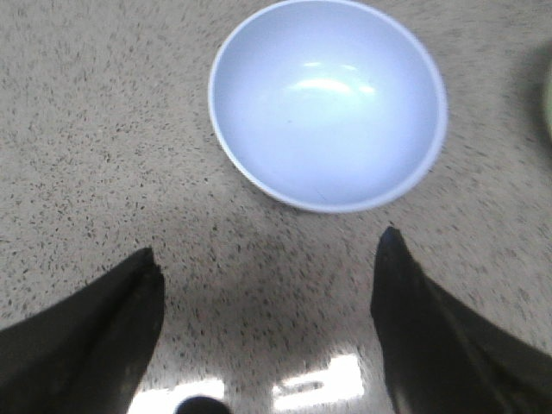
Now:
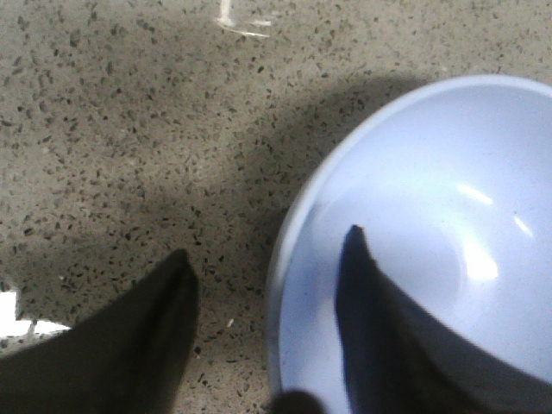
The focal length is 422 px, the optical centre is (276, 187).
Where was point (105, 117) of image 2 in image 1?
[149, 76]
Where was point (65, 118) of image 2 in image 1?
[131, 79]
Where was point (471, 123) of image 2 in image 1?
[317, 28]
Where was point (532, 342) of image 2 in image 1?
[396, 142]
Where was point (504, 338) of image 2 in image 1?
[384, 149]
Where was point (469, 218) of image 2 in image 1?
[349, 90]
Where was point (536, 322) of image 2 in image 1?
[396, 131]
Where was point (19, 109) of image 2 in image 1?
[111, 79]
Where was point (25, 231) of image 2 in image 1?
[117, 129]
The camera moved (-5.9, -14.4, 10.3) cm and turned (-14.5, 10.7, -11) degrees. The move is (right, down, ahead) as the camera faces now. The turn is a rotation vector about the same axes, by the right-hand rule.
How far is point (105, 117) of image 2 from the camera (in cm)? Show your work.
Same point in image 1: (149, 76)
Lens distortion: small
With the camera's turn undone = (149, 76) rotated by (14.5, -10.7, 11) degrees = (76, -101)
Shift in y = -101 − 117 = -218 px
Pixels from centre = -101 − 187 = -288 px
Depth = (focal length × move down − pixels from centre × move ahead) / shift = (422 × (-14.4) − (-288) × 10.3) / (-218) = (-6076.8 − (-2966.4)) / (-218) = -3110.4 / (-218) = 14.3 cm
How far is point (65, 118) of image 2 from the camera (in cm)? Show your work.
Same point in image 1: (131, 79)
Lens distortion: small
With the camera's turn undone = (131, 79) rotated by (14.5, -10.7, 11) degrees = (52, -103)
Shift in y = -103 − 118 = -221 px
Pixels from centre = -103 − 187 = -290 px
Depth = (focal length × move down − pixels from centre × move ahead) / shift = (422 × (-14.4) − (-290) × 10.3) / (-221) = (-6076.8 − (-2987)) / (-221) = -3089.8 / (-221) = 14.0 cm
